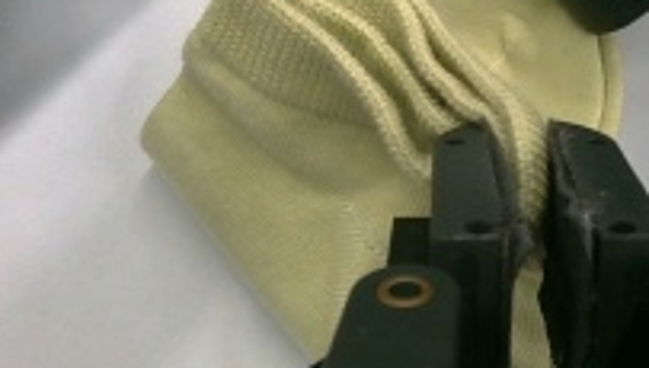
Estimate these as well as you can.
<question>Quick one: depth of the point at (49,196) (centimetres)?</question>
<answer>16 centimetres</answer>
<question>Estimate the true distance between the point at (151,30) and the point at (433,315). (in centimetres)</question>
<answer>13 centimetres</answer>
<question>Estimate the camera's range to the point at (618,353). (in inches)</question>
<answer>3 inches</answer>
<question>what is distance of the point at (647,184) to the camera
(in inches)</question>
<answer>7 inches</answer>
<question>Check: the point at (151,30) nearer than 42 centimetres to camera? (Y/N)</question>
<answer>Y</answer>
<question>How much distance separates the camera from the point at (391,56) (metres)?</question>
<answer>0.10 metres</answer>
